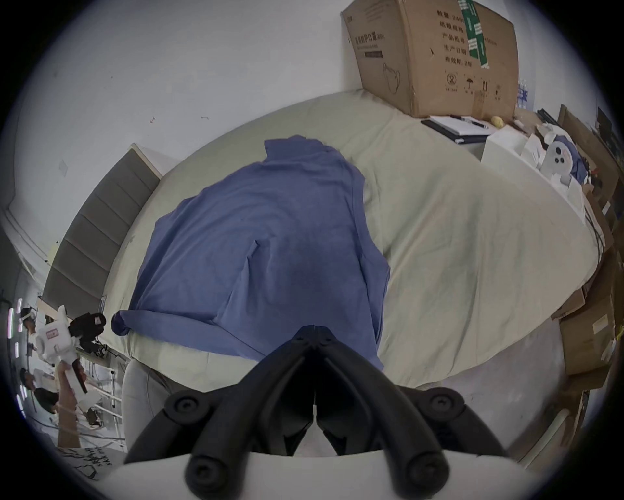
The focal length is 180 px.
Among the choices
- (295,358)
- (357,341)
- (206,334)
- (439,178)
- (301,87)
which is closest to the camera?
(295,358)

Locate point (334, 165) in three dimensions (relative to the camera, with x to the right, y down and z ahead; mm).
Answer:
(45, -168, 341)

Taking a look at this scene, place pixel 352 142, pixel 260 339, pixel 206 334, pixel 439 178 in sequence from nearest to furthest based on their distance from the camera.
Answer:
pixel 260 339
pixel 206 334
pixel 439 178
pixel 352 142

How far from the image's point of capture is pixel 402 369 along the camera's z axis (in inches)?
5.92

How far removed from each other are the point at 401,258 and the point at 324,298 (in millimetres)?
108

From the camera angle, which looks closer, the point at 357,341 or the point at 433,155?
the point at 357,341

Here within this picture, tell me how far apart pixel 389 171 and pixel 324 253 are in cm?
20.7

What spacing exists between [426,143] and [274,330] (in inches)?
18.82

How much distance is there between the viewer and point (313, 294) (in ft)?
0.710

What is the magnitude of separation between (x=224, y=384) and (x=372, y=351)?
0.649 ft

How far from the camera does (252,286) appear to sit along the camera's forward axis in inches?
9.70

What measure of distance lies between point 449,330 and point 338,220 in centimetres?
20.7

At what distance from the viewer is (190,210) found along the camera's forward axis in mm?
428

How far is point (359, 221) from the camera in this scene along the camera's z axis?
25.6 centimetres

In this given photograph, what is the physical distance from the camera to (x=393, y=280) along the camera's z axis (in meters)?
0.205

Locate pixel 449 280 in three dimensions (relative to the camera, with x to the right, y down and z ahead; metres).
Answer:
(0.166, 0.036, 0.180)

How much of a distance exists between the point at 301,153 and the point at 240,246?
0.258 meters

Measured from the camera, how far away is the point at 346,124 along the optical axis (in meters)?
0.466

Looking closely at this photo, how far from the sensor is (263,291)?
237 millimetres

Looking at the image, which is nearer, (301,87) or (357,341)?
(357,341)

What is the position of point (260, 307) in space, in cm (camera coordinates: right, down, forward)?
(-6.6, 7.3, 22.4)

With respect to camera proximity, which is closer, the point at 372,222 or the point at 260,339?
the point at 260,339

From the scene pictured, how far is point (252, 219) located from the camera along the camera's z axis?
0.327 metres
